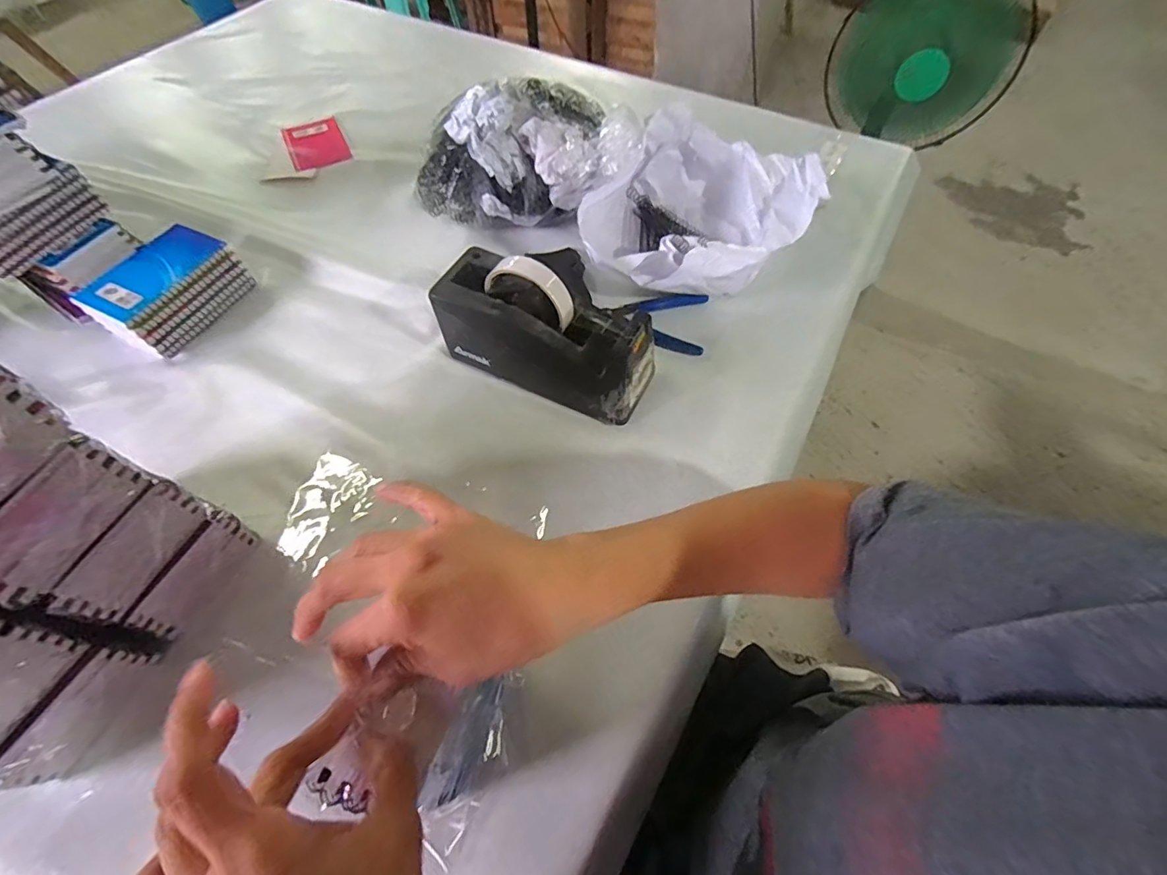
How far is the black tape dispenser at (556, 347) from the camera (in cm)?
47.5
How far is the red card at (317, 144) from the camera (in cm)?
74.0
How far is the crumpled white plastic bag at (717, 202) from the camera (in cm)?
57.8
